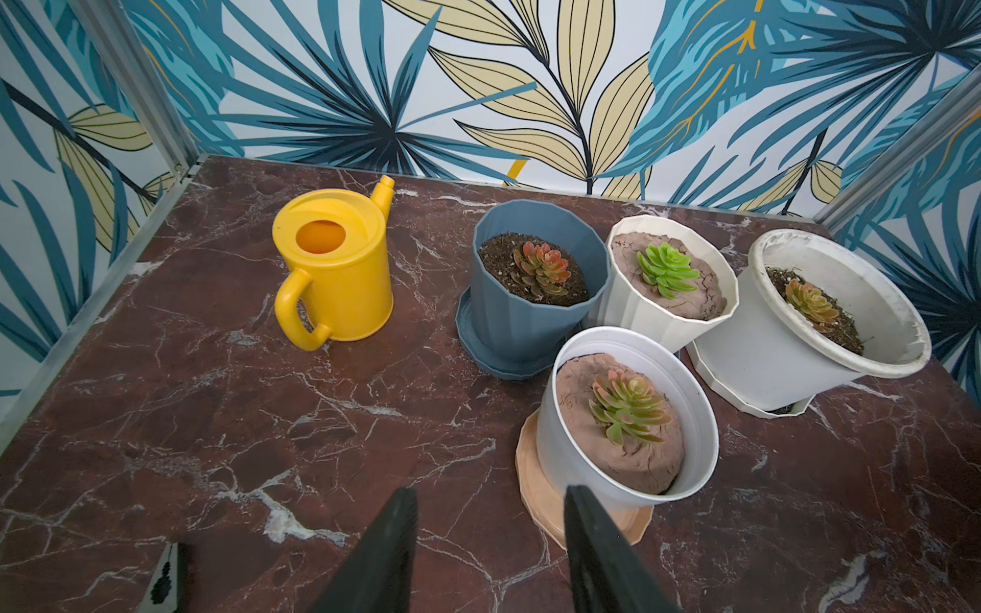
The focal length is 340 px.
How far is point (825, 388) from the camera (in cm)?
35.7
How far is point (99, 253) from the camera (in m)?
0.419
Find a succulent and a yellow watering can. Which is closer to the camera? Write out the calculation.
Succulent: pixel (628, 405), depth ≈ 26.6 cm
Yellow watering can: pixel (328, 228), depth ≈ 32.3 cm
Comparison: 26.6 < 32.3
Answer: succulent
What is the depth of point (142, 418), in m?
0.308
